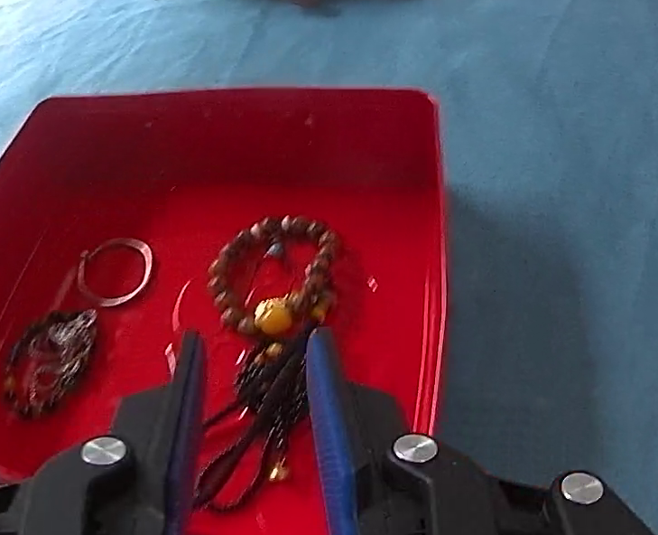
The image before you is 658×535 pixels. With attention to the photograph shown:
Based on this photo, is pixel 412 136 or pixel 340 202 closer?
pixel 412 136

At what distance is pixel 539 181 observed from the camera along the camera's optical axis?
12.53 inches

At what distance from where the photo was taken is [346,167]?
1.058 feet

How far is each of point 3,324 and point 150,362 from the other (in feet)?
0.33

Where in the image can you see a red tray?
[236,119]

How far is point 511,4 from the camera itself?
0.44 m

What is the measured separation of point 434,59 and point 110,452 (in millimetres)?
388

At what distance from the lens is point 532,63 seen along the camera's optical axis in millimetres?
385

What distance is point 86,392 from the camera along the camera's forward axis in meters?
0.26

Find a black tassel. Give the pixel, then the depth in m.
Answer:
[272, 398], 0.242 m

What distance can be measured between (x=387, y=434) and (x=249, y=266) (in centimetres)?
22.1

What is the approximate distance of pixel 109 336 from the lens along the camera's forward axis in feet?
0.92

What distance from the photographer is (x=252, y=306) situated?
0.28 metres

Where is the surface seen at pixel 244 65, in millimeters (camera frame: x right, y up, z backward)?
(-65, 157, -410)

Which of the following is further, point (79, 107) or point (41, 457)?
point (79, 107)

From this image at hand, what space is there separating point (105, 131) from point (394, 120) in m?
0.18

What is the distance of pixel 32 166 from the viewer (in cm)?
30.6

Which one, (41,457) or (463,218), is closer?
(41,457)

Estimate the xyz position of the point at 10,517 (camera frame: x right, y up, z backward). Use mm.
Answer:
(-44, -38, -64)

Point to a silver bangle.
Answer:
(118, 271)
